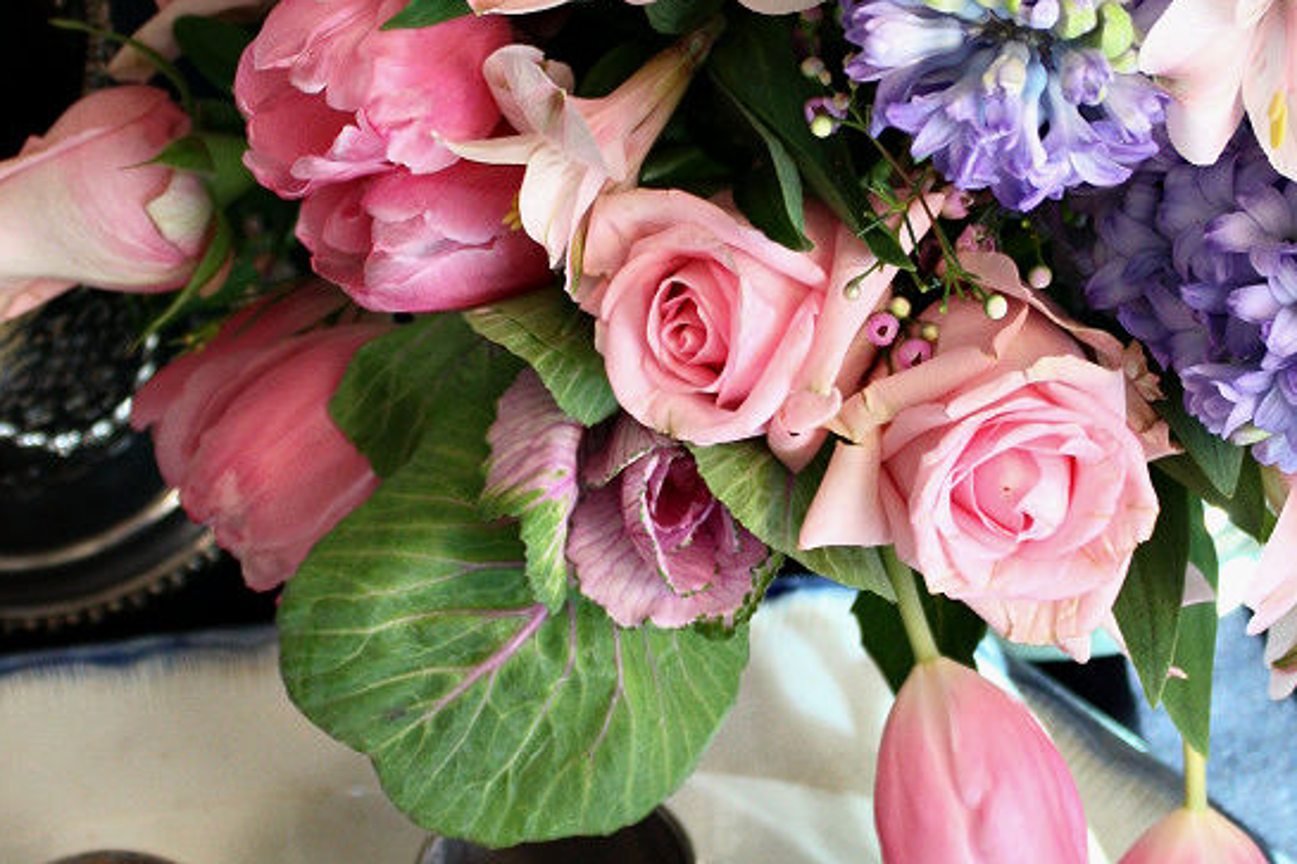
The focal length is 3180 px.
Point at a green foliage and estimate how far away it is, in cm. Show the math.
Location: (481, 629)
Endpoints: (341, 389), (603, 829)
Size in pixels = √((603 − 341)² + (829 − 389)²) = 512 px
Real size ≈ 10.7 cm
Depth = focal length × real size ÷ size in pixels = 3180 × 10.7 ÷ 512 = 66.5 cm
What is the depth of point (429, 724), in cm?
66.3
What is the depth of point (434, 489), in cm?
65.2
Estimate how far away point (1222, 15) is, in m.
0.556
